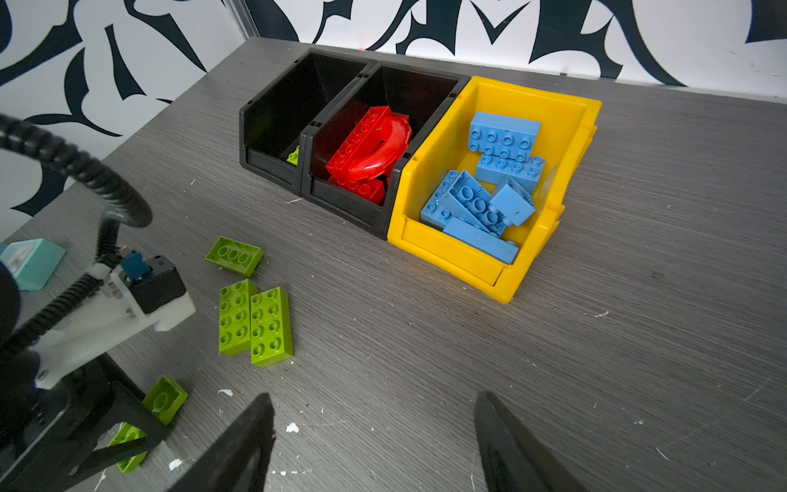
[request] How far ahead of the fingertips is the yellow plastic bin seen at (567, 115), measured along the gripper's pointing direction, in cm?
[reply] Roughly 21.5 cm.
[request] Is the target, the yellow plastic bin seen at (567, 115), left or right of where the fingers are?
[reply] Right.
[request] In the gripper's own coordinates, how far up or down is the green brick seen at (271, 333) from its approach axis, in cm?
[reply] 9.4 cm down.
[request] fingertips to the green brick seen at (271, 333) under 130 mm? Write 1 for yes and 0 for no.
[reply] 0
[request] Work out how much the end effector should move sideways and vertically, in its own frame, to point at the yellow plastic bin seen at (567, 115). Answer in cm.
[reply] 17.9 cm to the right and 7.6 cm up.
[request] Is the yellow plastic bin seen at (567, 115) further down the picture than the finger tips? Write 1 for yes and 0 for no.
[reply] 0.
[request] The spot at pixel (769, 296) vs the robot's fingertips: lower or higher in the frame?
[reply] Higher.
